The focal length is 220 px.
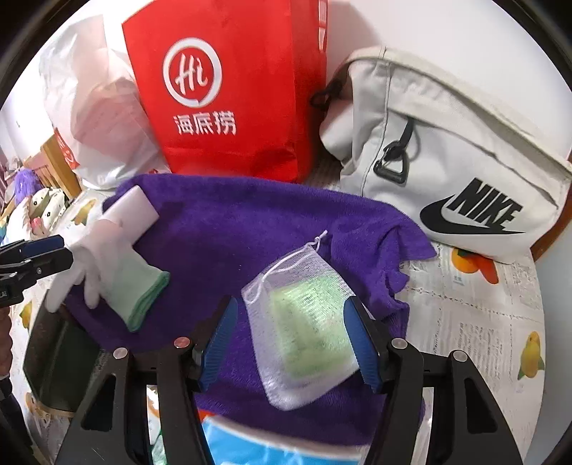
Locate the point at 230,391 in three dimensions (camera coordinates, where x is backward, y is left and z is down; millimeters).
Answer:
(-134, 45, 111)

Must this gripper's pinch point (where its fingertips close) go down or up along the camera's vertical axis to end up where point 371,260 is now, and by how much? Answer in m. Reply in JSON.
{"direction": "up", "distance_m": 0.022}

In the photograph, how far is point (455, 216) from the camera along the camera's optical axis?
0.560ft

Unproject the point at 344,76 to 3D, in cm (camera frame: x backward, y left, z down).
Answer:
(-18.1, -5.7, -17.8)

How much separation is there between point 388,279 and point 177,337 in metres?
0.18

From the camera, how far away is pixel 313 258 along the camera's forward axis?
175 mm

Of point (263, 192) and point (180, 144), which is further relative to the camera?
point (180, 144)

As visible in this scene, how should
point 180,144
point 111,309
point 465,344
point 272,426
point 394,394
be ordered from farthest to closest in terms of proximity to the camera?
point 180,144, point 111,309, point 465,344, point 272,426, point 394,394

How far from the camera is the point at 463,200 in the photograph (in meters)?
0.16

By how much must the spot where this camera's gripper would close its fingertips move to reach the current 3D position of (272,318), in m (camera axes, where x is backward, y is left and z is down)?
(-0.025, 0.014, 0.018)

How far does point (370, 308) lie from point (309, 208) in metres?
0.12

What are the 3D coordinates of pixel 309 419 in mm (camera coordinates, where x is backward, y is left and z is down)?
(-119, -13, 124)

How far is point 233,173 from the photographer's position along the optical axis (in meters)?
0.26

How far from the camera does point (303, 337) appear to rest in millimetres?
139

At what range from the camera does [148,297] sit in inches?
6.80

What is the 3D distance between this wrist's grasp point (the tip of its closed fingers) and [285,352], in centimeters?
3.9

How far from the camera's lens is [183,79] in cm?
16.9

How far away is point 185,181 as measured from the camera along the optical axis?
0.24m

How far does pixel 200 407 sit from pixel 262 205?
204 mm

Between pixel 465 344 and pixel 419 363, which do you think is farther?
pixel 465 344

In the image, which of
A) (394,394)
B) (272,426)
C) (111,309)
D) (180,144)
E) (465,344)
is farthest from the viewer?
(180,144)

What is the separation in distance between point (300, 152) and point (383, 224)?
4.64 inches

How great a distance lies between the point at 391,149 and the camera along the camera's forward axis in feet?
0.57

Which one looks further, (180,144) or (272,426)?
(180,144)

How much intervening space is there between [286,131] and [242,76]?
7.2cm

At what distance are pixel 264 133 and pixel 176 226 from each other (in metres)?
0.14

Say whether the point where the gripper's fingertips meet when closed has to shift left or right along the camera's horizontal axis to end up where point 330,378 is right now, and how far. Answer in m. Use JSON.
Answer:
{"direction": "right", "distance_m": 0.024}
